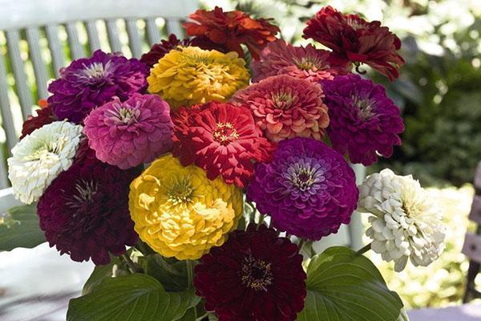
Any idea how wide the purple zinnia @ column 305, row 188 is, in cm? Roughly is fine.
Approximately 10 cm
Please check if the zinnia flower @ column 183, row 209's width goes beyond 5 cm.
Yes
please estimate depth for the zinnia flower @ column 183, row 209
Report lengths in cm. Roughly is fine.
Approximately 94 cm
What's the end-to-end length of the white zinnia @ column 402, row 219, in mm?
Approximately 103 mm
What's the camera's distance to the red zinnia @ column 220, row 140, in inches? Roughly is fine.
Approximately 38 in
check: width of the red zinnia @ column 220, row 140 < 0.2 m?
Yes
